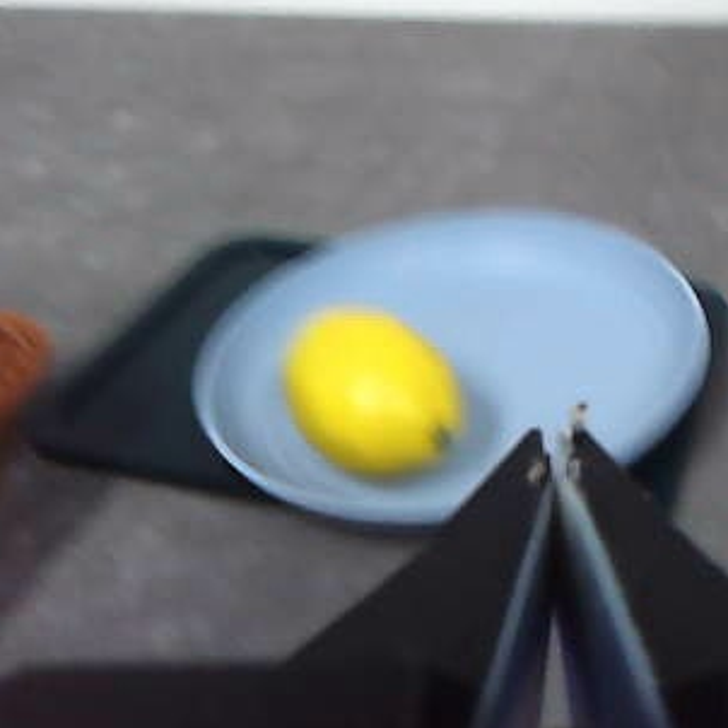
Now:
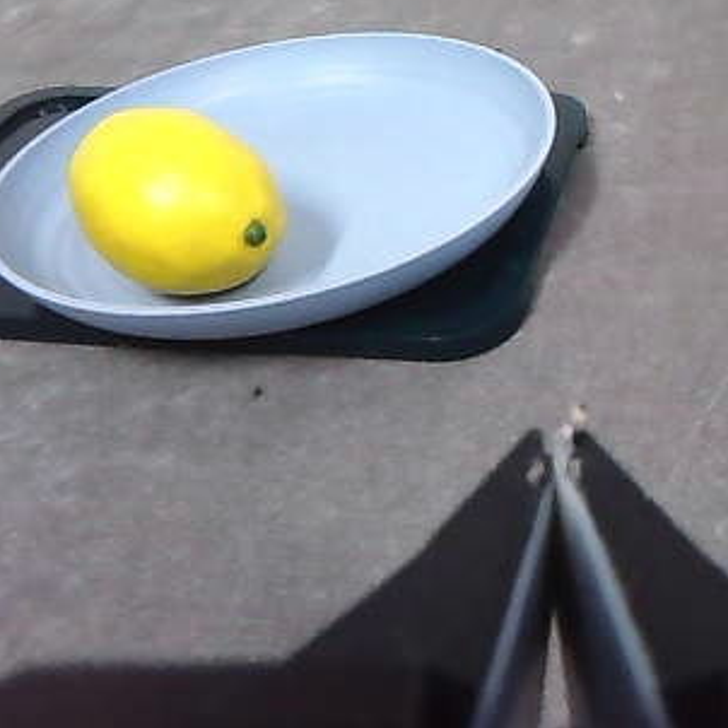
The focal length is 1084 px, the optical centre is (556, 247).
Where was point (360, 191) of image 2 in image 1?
[521, 377]
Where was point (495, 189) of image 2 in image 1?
[645, 392]
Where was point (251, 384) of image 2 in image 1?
hidden
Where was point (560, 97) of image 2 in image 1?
[704, 293]
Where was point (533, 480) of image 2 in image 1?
on the gripper
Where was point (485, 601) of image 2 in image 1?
on the gripper
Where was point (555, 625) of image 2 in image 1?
on the gripper
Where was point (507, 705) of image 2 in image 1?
on the gripper
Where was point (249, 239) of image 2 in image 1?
[431, 437]
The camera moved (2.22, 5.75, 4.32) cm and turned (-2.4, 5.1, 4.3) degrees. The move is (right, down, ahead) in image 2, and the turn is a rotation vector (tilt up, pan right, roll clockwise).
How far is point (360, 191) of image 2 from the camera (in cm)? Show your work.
Match in image 1: (521, 377)
Lens distortion: small
Corrected for the turn = (521, 377) rotated by (2.4, -5.1, -4.3) degrees = (433, 338)
Disparity in y = 338 - 191 = 147 px
Pixels from centre = 338 - 247 = 91 px
Depth = (focal length * move down - pixels from centre * move ahead) / disparity = (1084 * 5.75 - 91 * 4.32) / 147 = (6233 - 393.12) / 147 = 5839.88 / 147 = 39.7 cm
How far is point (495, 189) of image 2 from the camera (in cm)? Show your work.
Match in image 1: (645, 392)
Lens distortion: small
Corrected for the turn = (645, 392) rotated by (2.4, -5.1, -4.3) degrees = (557, 342)
Disparity in y = 342 - 189 = 153 px
Pixels from centre = 342 - 247 = 95 px
Depth = (focal length * move down - pixels from centre * move ahead) / disparity = (1084 * 5.75 - 95 * 4.32) / 153 = (6233 - 410.4) / 153 = 5822.6 / 153 = 38.1 cm
